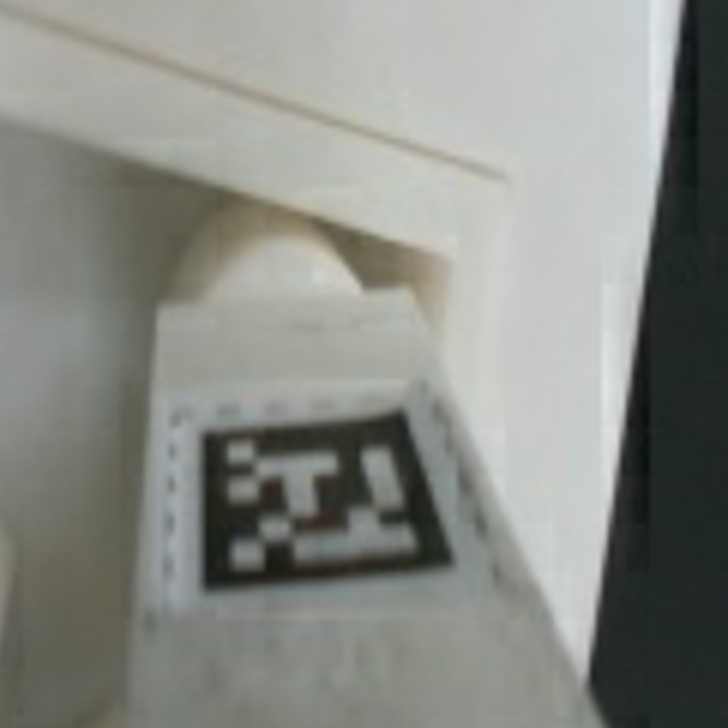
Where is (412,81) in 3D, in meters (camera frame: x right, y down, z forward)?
(0.006, -0.020, 0.121)

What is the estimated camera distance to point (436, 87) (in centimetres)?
12.1

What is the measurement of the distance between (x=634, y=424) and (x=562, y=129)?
0.049 m

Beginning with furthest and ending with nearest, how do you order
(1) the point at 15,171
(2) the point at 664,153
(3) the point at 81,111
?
(2) the point at 664,153 > (1) the point at 15,171 > (3) the point at 81,111

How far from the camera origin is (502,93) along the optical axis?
123 mm

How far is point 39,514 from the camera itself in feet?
0.463

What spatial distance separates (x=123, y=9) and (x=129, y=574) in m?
0.055

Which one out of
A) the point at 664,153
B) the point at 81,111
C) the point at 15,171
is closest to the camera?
the point at 81,111

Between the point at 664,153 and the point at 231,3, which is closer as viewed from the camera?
the point at 231,3

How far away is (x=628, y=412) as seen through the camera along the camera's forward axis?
6.45 inches

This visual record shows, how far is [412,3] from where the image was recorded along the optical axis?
0.391 feet

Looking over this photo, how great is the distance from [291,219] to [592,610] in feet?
0.169

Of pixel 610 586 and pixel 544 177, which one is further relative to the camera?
pixel 610 586

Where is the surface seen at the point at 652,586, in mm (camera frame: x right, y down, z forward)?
(49, 22, 169)

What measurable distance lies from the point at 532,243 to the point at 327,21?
32 millimetres

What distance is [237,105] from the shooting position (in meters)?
0.116

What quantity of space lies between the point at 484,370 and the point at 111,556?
0.060 metres

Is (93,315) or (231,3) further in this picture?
(93,315)

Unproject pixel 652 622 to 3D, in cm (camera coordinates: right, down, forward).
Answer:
(5.0, 2.5, 17.0)

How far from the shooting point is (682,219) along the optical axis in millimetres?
162

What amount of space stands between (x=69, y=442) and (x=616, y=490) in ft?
0.297

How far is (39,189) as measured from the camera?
0.444 ft

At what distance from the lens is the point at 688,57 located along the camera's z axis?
0.158 metres
